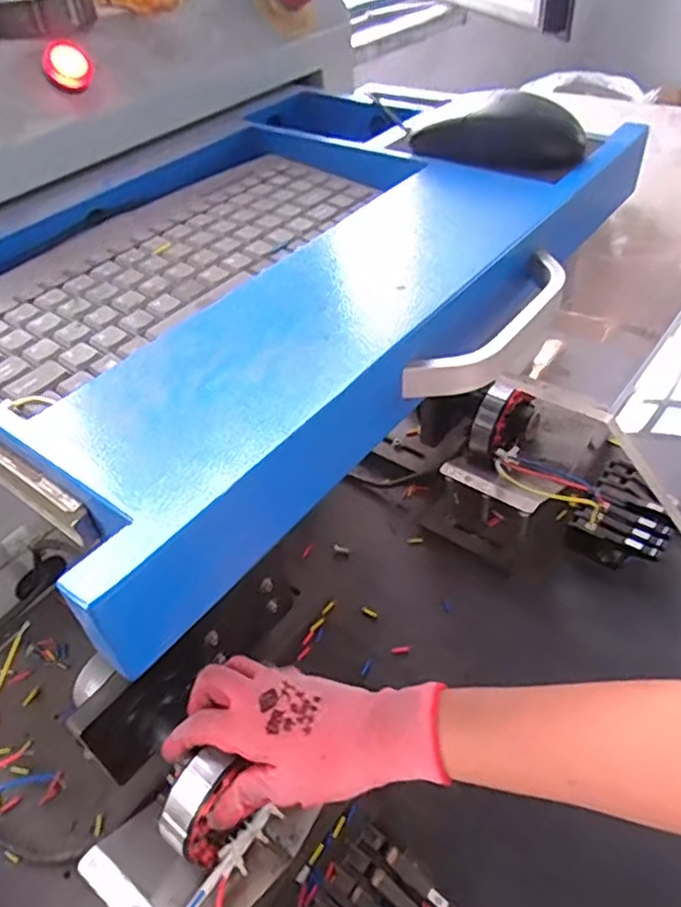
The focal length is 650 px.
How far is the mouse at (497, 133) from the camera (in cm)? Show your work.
Edge pixels: (412, 129), (584, 158)
Physical span ~ 11.4 cm
Span in the image = sqrt((584 - 412)**2 + (158 - 129)**2) = 174 px
Distance from the camera = focal length * physical span / span in the image = 650 * 11.4 / 174 = 42.6 cm
